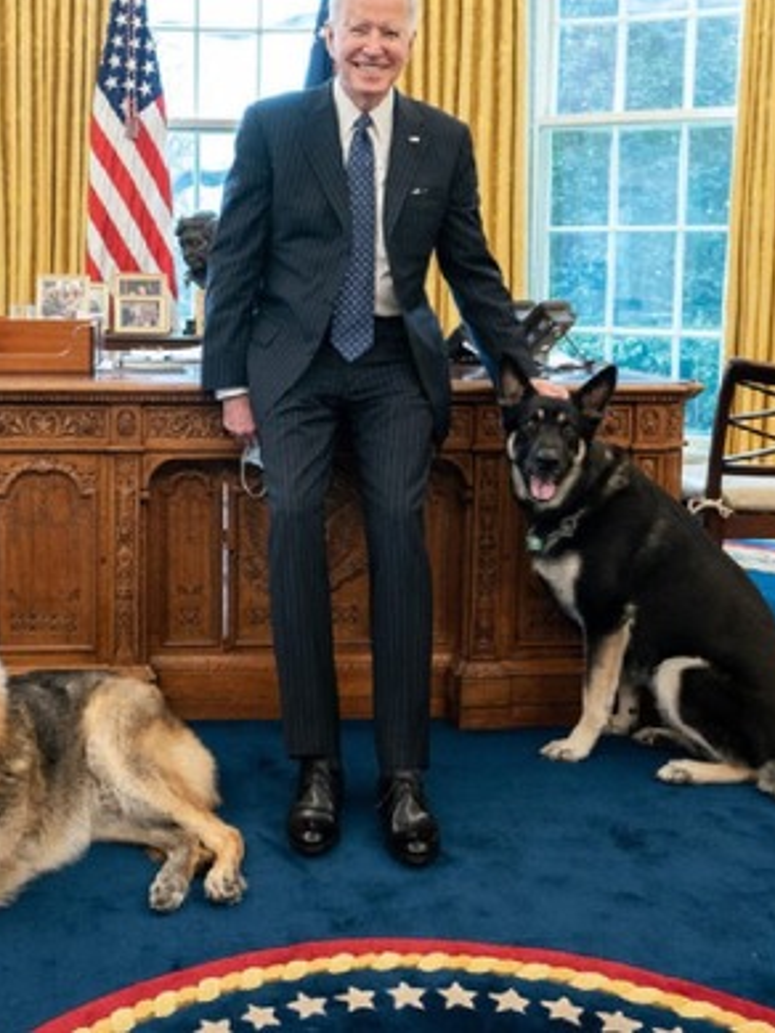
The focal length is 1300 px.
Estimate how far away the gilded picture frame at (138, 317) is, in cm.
421.5
